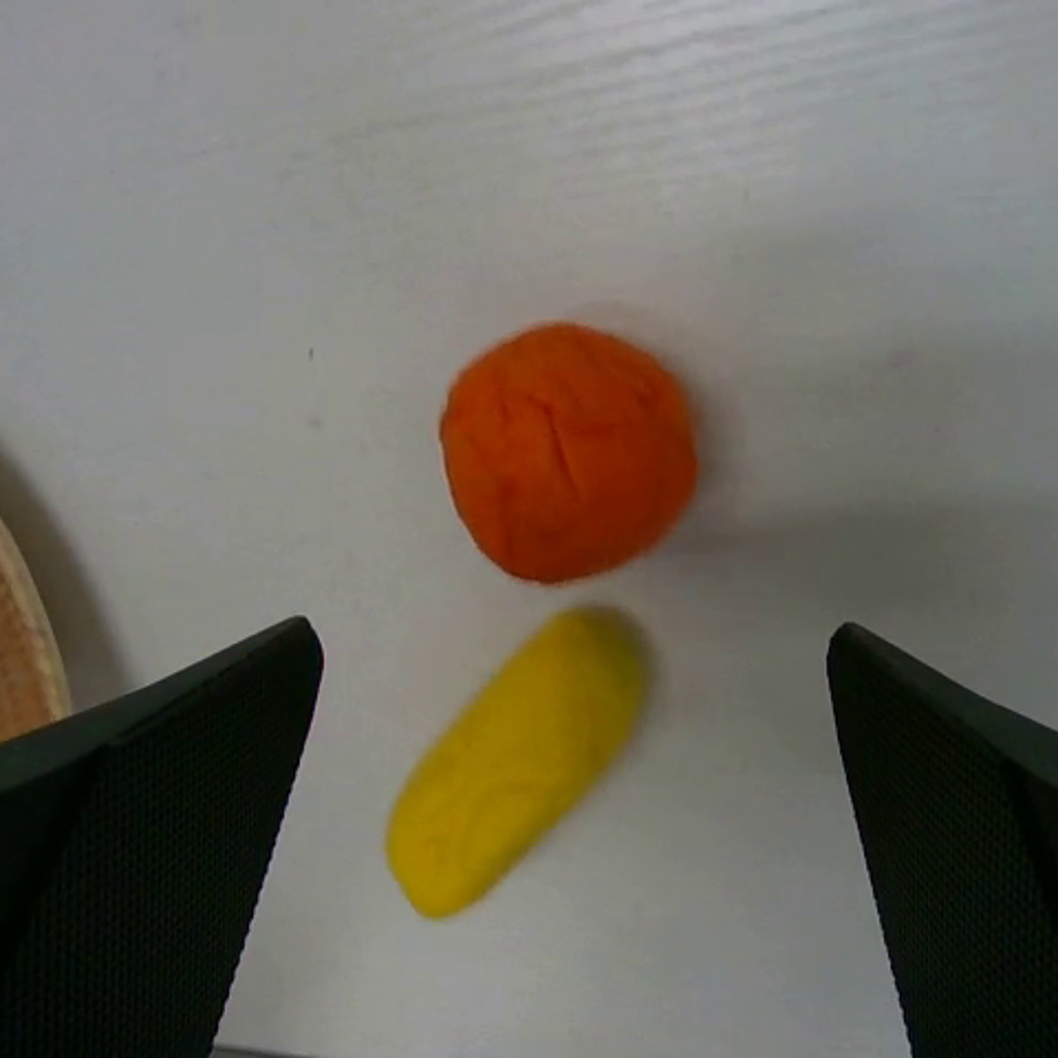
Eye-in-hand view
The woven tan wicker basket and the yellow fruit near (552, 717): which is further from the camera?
the woven tan wicker basket
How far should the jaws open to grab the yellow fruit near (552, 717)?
0.045 meters
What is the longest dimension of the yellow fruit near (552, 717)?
0.115 meters
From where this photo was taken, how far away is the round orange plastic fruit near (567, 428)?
0.192 meters
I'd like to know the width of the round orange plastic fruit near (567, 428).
0.061 meters
